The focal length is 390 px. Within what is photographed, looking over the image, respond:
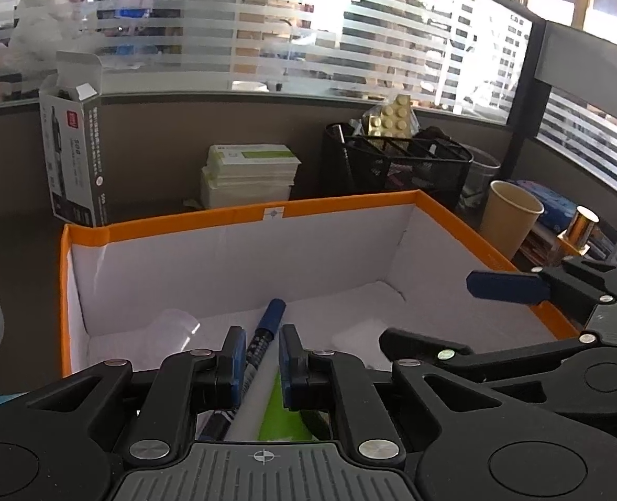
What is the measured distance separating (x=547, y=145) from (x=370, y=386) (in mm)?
683

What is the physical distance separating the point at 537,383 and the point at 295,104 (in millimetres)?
404

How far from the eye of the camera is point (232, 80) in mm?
401

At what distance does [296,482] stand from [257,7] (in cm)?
43.2

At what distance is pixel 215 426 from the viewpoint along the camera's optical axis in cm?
22.2

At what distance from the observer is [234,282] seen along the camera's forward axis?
0.963 feet

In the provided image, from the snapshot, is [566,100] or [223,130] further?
[566,100]

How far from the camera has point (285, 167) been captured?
1.404 ft

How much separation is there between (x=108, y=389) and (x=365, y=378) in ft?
0.19

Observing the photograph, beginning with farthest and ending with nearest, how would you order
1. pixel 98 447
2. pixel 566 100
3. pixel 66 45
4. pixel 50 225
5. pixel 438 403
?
pixel 566 100
pixel 50 225
pixel 66 45
pixel 438 403
pixel 98 447

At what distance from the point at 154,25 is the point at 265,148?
0.628 ft

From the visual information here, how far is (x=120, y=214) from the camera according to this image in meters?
0.40

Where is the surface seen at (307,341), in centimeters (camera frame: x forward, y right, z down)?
(30.8, 0.0, 7.2)

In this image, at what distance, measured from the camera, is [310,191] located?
1.635 feet

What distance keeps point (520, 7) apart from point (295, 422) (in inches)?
26.50

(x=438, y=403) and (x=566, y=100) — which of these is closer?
(x=438, y=403)

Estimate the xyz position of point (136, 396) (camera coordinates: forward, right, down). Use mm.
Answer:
(84, -41, 36)

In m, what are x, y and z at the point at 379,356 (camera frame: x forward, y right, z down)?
(0.283, 0.055, 0.079)

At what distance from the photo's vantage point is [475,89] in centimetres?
54.7

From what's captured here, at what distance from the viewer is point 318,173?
497 millimetres

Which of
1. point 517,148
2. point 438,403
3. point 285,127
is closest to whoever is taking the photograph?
point 438,403

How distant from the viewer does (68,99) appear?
0.933 feet

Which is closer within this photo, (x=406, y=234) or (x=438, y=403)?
(x=438, y=403)
